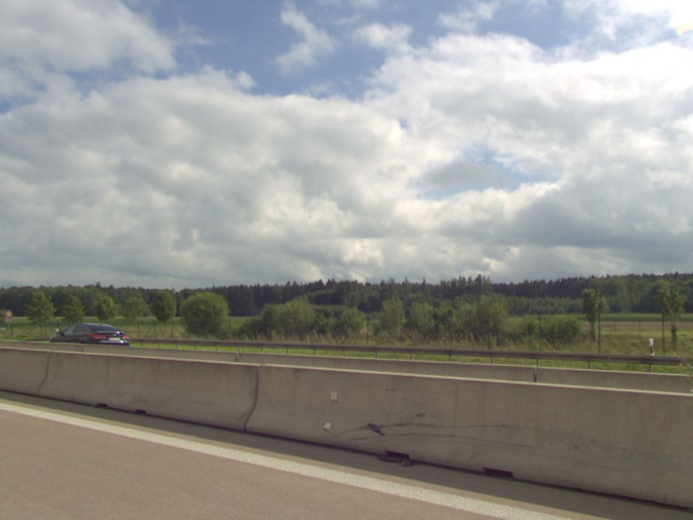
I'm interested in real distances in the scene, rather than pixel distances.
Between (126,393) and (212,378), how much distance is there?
2.12 meters

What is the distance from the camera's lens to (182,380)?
954cm

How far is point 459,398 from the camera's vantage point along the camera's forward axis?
21.1 feet

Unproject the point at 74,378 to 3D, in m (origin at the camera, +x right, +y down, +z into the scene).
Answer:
(-4.67, 1.98, 11.74)

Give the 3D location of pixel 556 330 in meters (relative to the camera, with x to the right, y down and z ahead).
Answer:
(22.89, 7.42, 73.36)

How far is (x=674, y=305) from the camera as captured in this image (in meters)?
66.7

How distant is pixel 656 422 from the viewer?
17.1 feet

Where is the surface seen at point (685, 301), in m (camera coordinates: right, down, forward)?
(33.71, 3.98, 66.91)

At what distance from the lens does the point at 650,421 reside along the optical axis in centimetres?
524

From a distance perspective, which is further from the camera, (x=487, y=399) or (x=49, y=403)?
(x=49, y=403)

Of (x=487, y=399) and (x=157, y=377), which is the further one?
(x=157, y=377)

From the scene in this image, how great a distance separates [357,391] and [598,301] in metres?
70.3

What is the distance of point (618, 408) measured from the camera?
17.7 feet

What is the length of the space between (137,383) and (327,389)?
405 cm

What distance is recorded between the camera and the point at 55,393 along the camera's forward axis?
11868 millimetres

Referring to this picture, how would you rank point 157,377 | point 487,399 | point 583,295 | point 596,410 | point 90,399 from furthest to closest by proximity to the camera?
1. point 583,295
2. point 90,399
3. point 157,377
4. point 487,399
5. point 596,410

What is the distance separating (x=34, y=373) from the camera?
12802 millimetres

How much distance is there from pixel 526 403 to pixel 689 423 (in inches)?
53.4

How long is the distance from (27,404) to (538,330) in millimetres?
67290

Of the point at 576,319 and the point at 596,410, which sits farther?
the point at 576,319

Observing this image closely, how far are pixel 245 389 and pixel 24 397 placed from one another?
20.1 feet

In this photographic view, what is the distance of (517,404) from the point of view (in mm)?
6011

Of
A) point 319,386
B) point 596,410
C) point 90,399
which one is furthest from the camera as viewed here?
point 90,399
